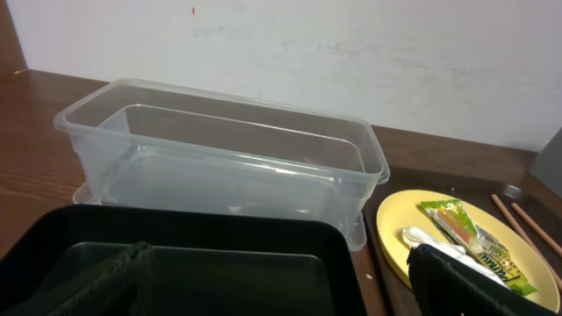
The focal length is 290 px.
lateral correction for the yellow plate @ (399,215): Right
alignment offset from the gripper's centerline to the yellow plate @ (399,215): 145 mm to the right, 149 mm down
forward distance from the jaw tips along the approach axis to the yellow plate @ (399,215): 218 mm
